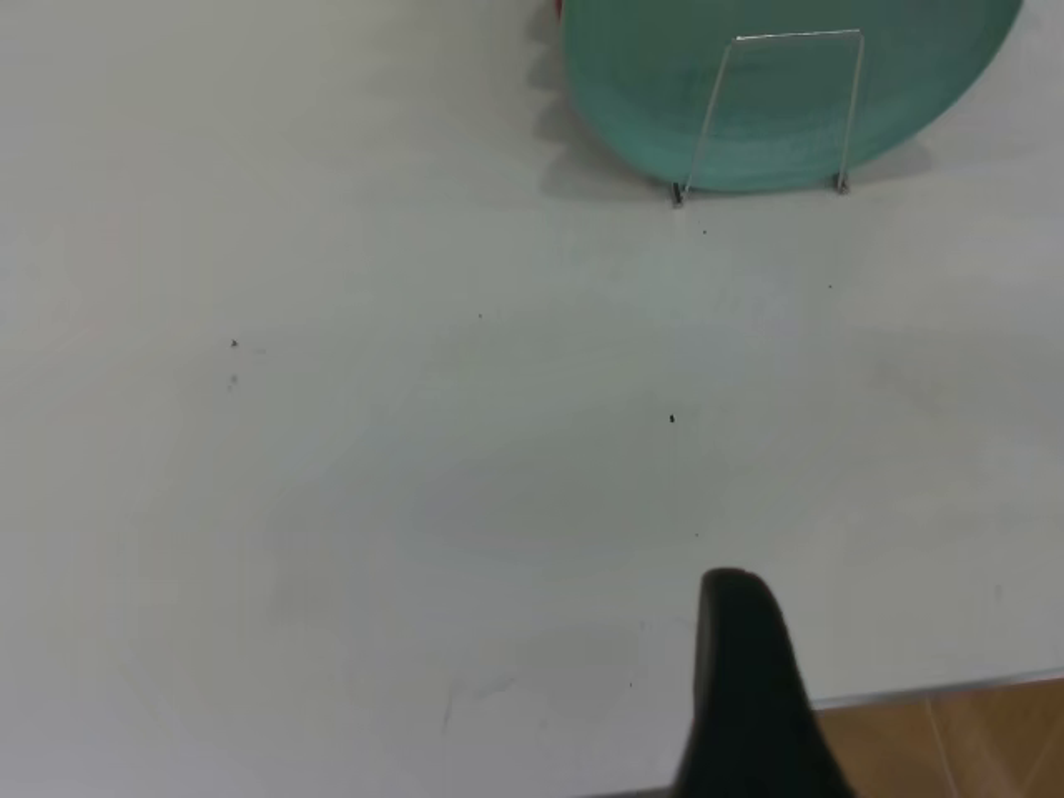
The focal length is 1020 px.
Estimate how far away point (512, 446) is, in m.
0.468
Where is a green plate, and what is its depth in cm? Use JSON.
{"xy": [632, 85], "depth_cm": 48.7}
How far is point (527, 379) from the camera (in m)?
0.483
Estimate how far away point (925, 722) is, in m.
0.411
